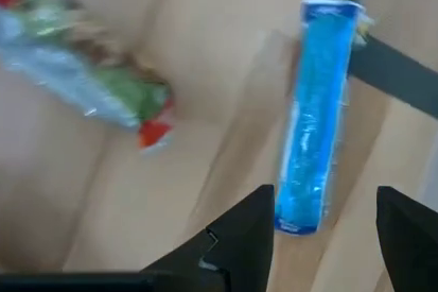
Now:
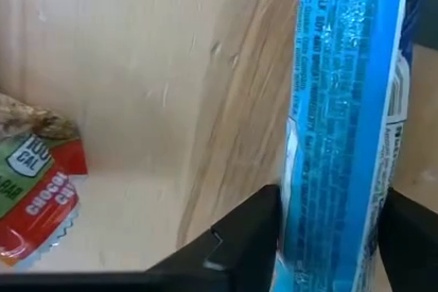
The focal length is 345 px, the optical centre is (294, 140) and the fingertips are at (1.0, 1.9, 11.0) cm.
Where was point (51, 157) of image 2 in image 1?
[166, 101]
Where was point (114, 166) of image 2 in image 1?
[192, 116]
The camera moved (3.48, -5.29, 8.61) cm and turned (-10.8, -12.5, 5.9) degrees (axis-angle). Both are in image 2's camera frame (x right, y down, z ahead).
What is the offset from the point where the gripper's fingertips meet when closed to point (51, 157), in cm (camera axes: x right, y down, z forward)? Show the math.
Same point in image 1: (166, 101)
Lens distortion: small
Without the rotation = (166, 101) rotated by (10.8, 12.5, -5.9) degrees = (237, 46)
Disparity in x = 237 - 51 = 186 px
Pixels from centre = 237 - 294 = -57 px
Depth = (focal length * move right - pixels from centre * move ahead) / disparity = (345 * 3.48 - (-57) * 8.61) / 186 = (1200.6 - (-490.77)) / 186 = 1691.37 / 186 = 9.1 cm
Right of the camera = (x - centre x) * depth / focal length = (51 - 294) * 9.1 / 345 = -6.4 cm
Down from the camera = (y - centre y) * depth / focal length = (157 - 140) * 9.1 / 345 = 0.4 cm
Offset = (right, down, depth) - fingertips = (-6.4, 0.4, 9.1) - (1.0, 1.9, 11.0) = (-7.4, -1.5, -1.9) cm
If I closed now, would that point be between the fingertips? no
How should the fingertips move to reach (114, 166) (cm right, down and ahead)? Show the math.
Same point in image 1: (192, 116)
Lens distortion: small
Without the rotation = (192, 116) rotated by (10.8, 12.5, -5.9) degrees = (263, 58)
Disparity in x = 263 - 114 = 149 px
Pixels from centre = 263 - 294 = -31 px
Depth = (focal length * move right - pixels from centre * move ahead) / disparity = (345 * 3.48 - (-31) * 8.61) / 149 = (1200.6 - (-266.91)) / 149 = 1467.51 / 149 = 9.8 cm
Right of the camera = (x - centre x) * depth / focal length = (114 - 294) * 9.8 / 345 = -5.1 cm
Down from the camera = (y - centre y) * depth / focal length = (166 - 140) * 9.8 / 345 = 0.7 cm
Offset = (right, down, depth) - fingertips = (-5.1, 0.7, 9.8) - (1.0, 1.9, 11.0) = (-6.1, -1.2, -1.2) cm
If I closed now, would that point be between the fingertips? no
